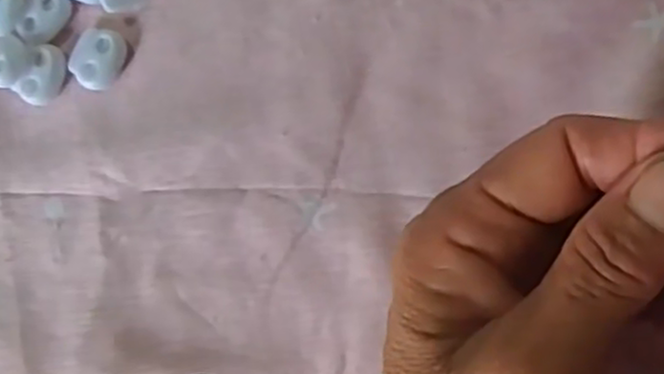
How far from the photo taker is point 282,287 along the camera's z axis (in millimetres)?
271

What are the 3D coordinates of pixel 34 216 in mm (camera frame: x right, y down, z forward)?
(-106, 11, 294)

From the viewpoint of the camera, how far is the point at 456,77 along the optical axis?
0.258 metres

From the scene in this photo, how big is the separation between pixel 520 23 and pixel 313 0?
75 millimetres

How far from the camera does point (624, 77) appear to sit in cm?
24.2

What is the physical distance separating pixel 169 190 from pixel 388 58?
0.092 m

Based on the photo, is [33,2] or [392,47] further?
[33,2]

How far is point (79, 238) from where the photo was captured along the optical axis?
29.0 centimetres

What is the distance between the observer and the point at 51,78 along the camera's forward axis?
0.959 ft

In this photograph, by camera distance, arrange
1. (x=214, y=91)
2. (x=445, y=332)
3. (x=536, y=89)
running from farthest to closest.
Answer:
(x=214, y=91)
(x=536, y=89)
(x=445, y=332)

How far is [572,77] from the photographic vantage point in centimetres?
24.8

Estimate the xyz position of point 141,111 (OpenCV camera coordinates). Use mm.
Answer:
(-67, -27, 285)

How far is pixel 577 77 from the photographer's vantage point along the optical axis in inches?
9.74

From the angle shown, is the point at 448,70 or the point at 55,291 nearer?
the point at 448,70

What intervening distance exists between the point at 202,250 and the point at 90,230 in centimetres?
4.2

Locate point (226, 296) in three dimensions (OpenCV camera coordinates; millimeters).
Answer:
(-36, 39, 275)

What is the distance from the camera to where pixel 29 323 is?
291mm

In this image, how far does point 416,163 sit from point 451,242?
0.294 ft

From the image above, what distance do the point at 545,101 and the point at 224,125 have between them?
11.4 centimetres

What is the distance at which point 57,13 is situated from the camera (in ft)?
0.965

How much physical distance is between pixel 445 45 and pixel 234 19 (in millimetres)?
78

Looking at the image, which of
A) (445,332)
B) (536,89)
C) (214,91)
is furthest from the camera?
(214,91)

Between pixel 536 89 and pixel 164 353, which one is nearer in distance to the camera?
pixel 536 89
